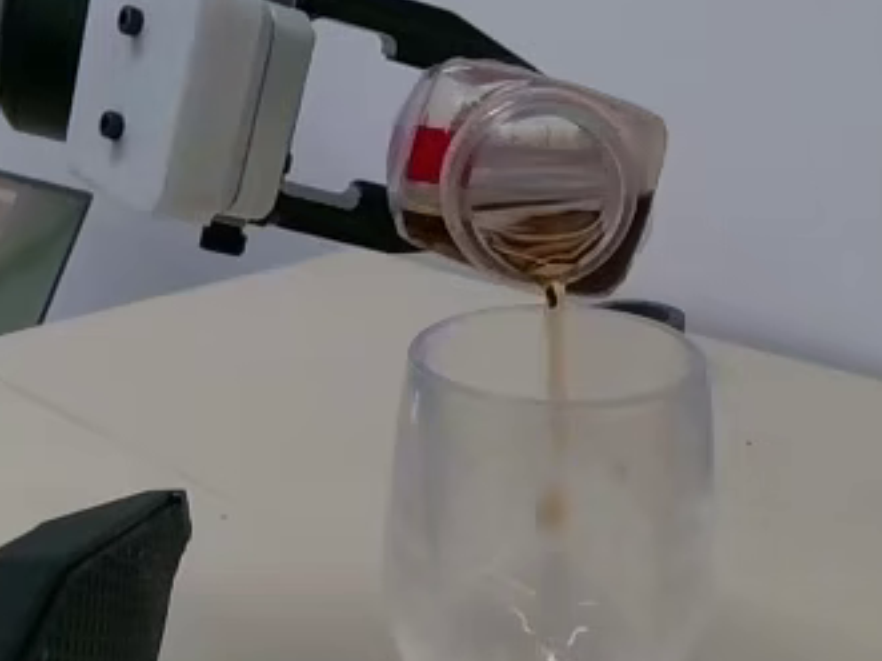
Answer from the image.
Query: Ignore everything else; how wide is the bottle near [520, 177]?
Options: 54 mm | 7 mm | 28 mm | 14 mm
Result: 54 mm
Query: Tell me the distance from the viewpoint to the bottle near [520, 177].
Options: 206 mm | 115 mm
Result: 206 mm
